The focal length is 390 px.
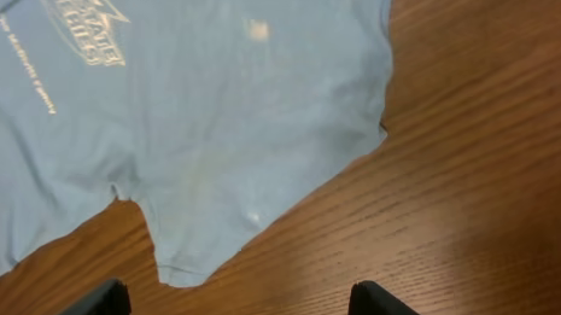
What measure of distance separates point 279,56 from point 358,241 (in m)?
0.154

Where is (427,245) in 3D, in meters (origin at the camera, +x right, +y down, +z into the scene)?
(0.108, 0.065, 0.303)

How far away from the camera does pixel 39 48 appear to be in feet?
1.042

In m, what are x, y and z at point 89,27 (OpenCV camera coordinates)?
(-0.157, -0.107, 0.306)

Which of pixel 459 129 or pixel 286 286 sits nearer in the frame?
pixel 459 129

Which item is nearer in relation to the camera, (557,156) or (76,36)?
(557,156)

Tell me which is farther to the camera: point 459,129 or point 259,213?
point 259,213

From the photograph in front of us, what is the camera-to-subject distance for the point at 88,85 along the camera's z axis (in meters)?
0.318

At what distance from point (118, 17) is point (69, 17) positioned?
0.153 ft

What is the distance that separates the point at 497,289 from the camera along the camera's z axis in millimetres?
301

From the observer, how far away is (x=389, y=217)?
0.993ft

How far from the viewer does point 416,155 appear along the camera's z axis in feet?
0.947

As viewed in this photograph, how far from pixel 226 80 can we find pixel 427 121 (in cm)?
14.7

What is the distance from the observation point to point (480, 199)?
0.289m

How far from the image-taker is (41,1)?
30.7 centimetres

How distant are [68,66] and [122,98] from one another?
57 millimetres

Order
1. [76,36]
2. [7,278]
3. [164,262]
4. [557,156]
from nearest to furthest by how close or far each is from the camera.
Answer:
[557,156], [76,36], [164,262], [7,278]

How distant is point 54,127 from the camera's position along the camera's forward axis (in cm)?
33.3

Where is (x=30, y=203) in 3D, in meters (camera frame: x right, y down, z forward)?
(-0.244, 0.045, 0.357)

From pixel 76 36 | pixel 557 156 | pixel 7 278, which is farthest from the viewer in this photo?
pixel 7 278

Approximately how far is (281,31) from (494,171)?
17.6 cm

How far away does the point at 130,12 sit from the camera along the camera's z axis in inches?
11.71

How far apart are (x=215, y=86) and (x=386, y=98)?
0.126 m
